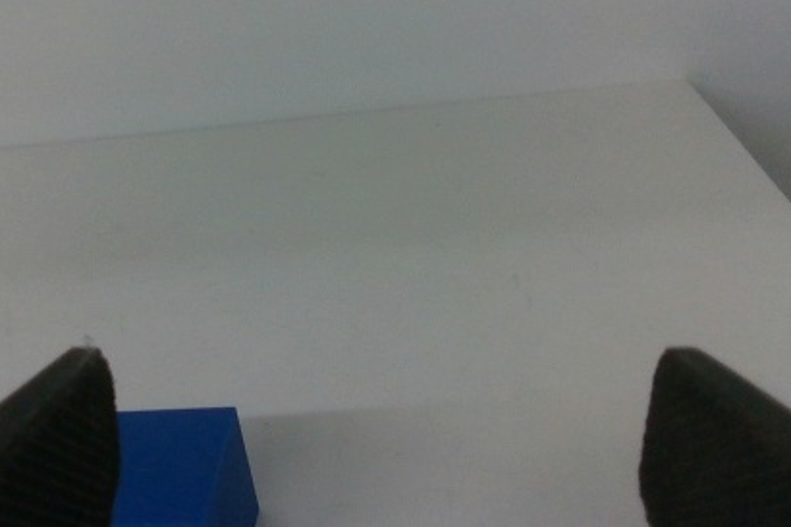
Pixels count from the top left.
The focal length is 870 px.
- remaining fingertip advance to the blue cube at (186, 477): 12.8 centimeters
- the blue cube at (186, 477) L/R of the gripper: left
